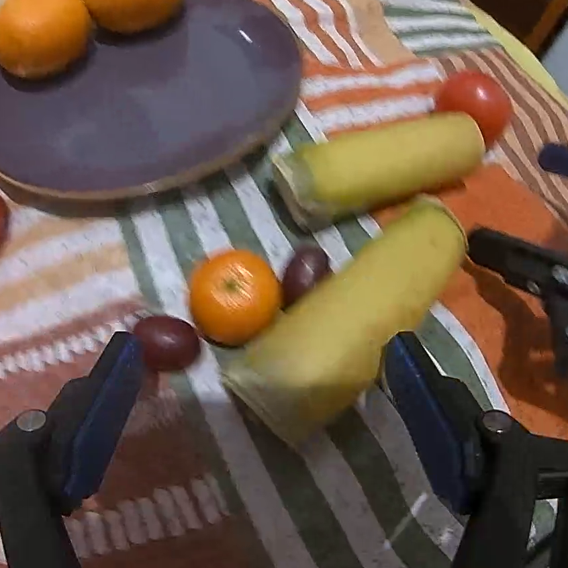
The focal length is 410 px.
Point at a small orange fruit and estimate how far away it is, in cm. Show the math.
Position in the image: (233, 287)
Opposite edges: (193, 319), (273, 274)
Apparent size = sqrt((273 - 193)**2 + (319 - 274)**2) = 92 px
Actual size ~ 3.2 cm
Distance = focal length * actual size / apparent size = 410 * 3.2 / 92 = 14.3 cm
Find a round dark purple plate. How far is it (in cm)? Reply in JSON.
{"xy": [155, 111], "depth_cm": 20.2}
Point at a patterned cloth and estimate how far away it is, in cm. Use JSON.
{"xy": [225, 548], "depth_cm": 10.2}
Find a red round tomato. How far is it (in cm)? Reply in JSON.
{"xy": [472, 93], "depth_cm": 19.7}
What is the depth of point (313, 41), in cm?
24.5
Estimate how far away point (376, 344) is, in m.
0.120
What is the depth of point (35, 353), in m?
0.139
